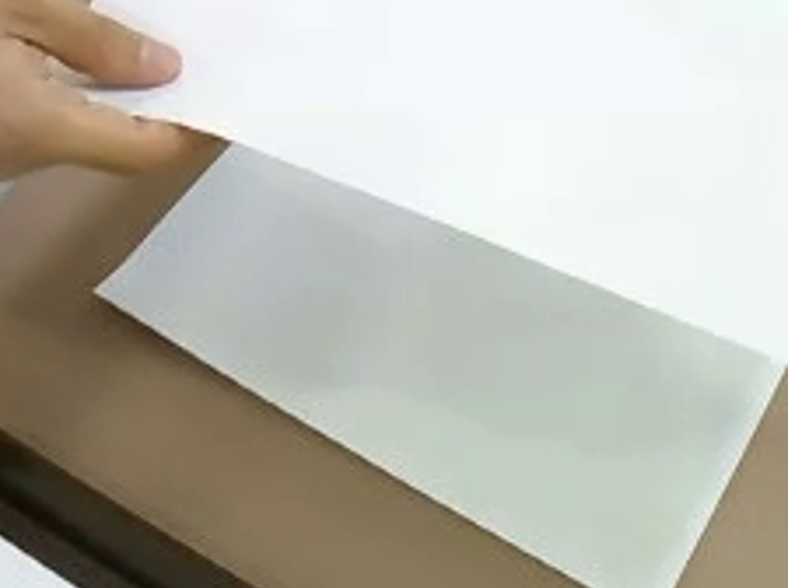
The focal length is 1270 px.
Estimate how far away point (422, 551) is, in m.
0.54
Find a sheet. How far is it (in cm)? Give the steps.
Pixel: (548, 407)
Endpoints: (172, 213), (719, 497)
Apparent size = √((719 - 172)² + (497 - 213)²) = 616 px
True size ≈ 29.5 cm
Depth = focal length · true size / apparent size = 1270 · 29.5 / 616 = 60.8 cm
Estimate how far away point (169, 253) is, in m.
0.58
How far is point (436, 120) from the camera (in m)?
0.44
